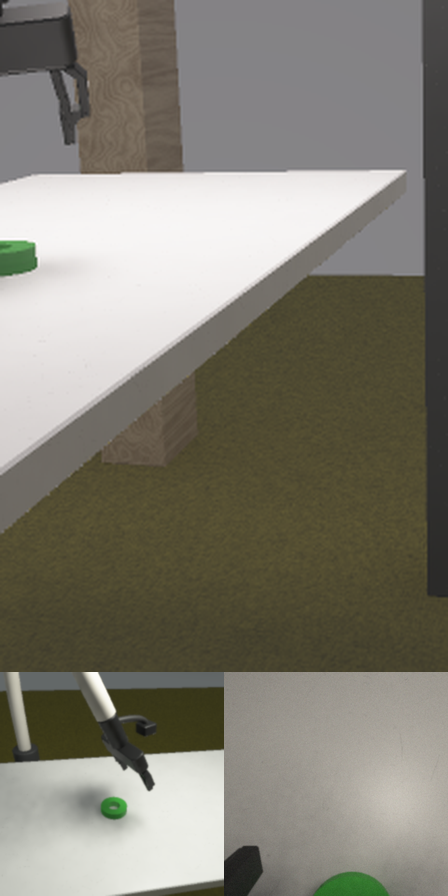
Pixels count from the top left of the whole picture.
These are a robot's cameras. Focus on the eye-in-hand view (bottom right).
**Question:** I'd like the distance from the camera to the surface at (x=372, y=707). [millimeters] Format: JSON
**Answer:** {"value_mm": 225}

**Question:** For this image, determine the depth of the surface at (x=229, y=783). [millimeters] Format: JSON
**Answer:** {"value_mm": 225}

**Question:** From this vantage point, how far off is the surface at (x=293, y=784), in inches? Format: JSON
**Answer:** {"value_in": 8.7}

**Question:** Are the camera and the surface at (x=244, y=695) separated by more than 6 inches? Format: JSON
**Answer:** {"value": true}

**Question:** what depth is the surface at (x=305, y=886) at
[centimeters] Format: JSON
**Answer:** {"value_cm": 20.5}

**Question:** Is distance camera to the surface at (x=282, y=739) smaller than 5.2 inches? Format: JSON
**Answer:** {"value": false}

